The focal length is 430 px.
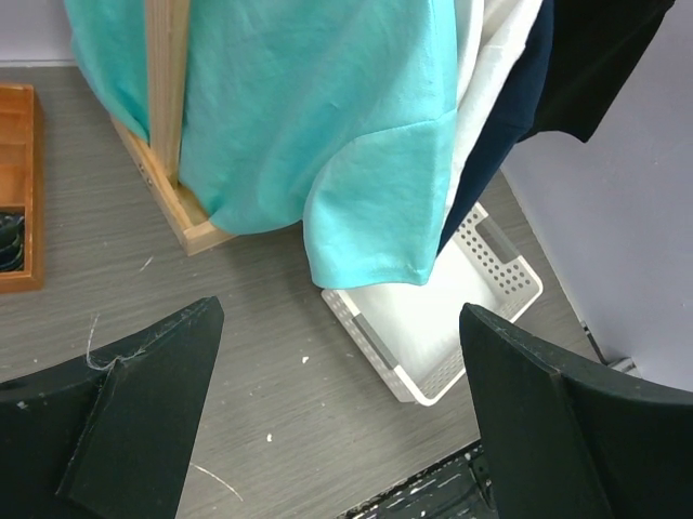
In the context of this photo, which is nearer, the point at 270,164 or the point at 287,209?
the point at 270,164

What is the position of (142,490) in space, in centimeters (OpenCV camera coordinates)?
(-4.5, 5.0, 9.2)

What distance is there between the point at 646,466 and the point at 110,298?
56.4 centimetres

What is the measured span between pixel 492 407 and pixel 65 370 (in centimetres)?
10.4

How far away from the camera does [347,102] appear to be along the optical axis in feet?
0.962

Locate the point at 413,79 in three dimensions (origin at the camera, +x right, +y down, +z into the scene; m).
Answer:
(0.038, -0.105, 0.243)

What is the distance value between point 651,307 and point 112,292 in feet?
2.763

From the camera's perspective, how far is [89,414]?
0.073 meters

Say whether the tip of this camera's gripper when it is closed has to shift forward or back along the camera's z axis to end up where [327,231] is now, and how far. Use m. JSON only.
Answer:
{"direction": "forward", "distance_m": 0.169}

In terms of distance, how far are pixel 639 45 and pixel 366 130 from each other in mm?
346

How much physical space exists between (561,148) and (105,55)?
29.64 inches

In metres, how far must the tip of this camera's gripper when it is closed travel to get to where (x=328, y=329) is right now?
0.455

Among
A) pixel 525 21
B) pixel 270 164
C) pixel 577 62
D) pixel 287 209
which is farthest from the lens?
pixel 577 62

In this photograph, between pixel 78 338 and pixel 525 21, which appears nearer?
pixel 525 21

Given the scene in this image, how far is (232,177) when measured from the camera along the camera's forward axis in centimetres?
47.6

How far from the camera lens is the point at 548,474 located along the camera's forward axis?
0.282 ft

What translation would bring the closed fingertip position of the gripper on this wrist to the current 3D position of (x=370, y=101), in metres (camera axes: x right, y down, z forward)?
(0.017, -0.118, 0.118)

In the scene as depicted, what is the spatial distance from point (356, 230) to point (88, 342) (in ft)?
1.219

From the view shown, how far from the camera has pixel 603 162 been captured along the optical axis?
736 millimetres

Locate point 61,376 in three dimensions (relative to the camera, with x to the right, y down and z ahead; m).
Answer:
(-0.053, 0.022, 0.078)

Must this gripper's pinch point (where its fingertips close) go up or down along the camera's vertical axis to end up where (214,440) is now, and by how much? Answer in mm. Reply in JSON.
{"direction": "down", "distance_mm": 195}

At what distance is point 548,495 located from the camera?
0.282 feet

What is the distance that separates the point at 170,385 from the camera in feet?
0.348

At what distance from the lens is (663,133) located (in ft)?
2.131

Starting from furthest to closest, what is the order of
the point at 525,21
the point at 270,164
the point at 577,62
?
the point at 577,62
the point at 270,164
the point at 525,21

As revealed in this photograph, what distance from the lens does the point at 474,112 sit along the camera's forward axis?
29.6 centimetres

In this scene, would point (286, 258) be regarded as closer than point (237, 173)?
No
